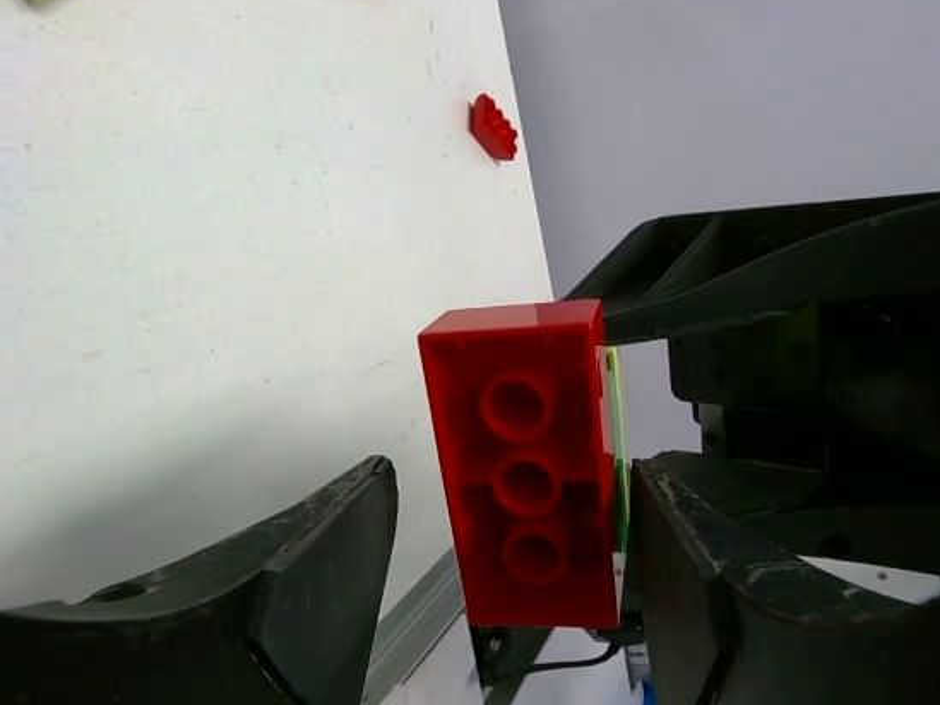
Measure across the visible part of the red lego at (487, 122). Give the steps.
True size ≈ 6.5 cm
Edge pixels: (473, 104), (513, 157)
Apparent size = √((513 − 473)² + (157 − 104)²) = 66 px
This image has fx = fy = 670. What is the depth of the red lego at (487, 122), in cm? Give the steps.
Distance from the camera = focal length × true size / apparent size = 670 × 6.5 / 66 = 66.0 cm
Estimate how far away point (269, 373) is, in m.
0.366
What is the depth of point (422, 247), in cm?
52.2
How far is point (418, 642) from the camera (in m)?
0.473
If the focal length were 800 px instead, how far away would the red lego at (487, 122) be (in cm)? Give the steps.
Distance from the camera = focal length × true size / apparent size = 800 × 6.5 / 66 = 78.8 cm
